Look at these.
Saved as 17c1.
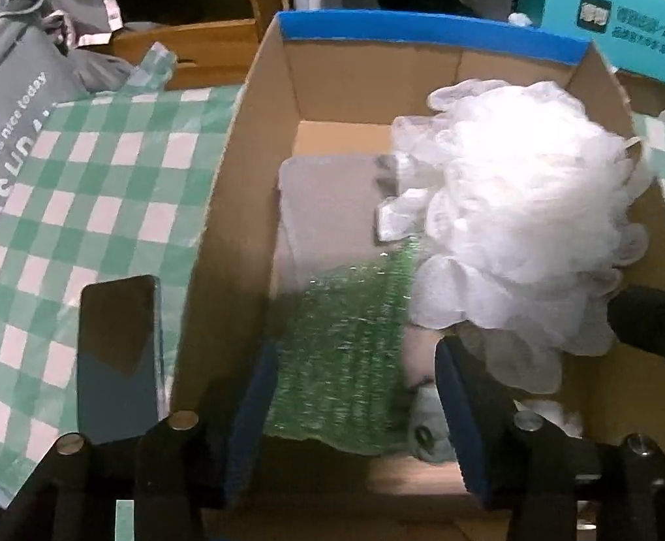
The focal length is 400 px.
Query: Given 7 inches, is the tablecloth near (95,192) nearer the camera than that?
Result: no
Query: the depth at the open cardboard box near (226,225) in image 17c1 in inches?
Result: approximately 7.5 inches
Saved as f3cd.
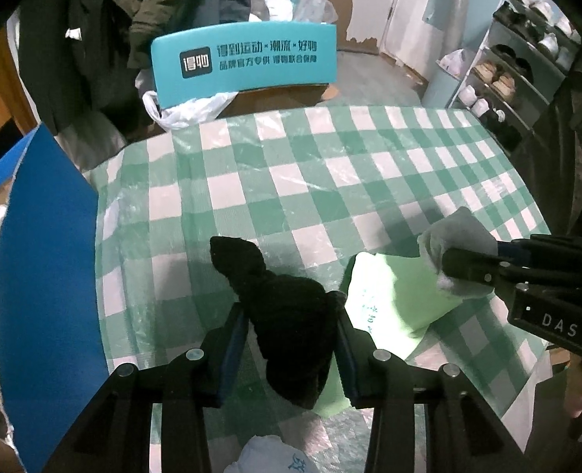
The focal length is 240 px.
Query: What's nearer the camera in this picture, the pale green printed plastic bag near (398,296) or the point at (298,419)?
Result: the point at (298,419)
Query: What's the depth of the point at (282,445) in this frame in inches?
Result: approximately 3.7 inches
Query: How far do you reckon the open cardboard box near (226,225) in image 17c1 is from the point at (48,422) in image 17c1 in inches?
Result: approximately 9.2 inches
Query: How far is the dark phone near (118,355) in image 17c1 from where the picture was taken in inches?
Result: approximately 10.4 inches
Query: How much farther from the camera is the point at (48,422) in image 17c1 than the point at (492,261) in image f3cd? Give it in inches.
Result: 5.5 inches
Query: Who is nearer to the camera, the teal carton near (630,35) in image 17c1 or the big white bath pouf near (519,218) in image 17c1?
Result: the big white bath pouf
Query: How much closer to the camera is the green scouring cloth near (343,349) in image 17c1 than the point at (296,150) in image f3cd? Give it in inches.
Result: 2.6 inches
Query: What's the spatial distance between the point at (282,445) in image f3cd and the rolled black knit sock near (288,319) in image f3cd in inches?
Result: approximately 3.1 inches
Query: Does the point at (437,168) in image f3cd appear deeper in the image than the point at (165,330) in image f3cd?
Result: yes
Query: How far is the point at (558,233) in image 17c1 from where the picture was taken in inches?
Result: approximately 6.3 inches
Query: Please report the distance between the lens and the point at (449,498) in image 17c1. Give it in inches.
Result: approximately 8.3 inches
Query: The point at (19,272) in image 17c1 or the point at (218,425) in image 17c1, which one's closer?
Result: the point at (218,425) in image 17c1
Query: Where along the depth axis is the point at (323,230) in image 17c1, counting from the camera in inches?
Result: approximately 10.3 inches
